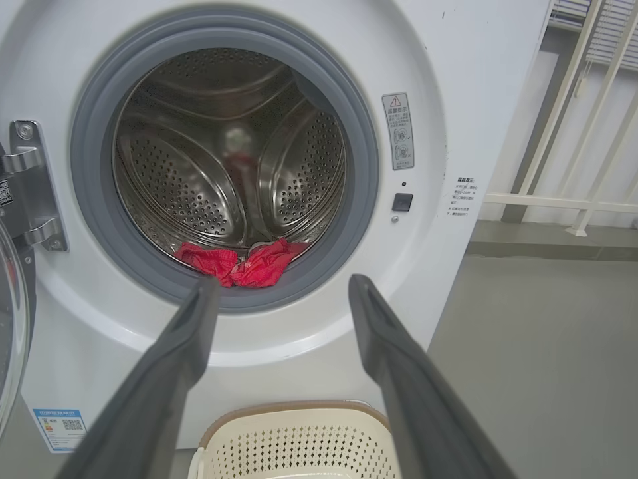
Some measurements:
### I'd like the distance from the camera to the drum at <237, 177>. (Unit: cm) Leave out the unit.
71.0

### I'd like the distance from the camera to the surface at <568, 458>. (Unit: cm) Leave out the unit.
64.0

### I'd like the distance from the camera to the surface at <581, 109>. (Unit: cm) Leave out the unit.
152.0

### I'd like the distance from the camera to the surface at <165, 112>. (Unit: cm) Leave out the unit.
62.8

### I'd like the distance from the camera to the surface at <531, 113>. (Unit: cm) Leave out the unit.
154.1

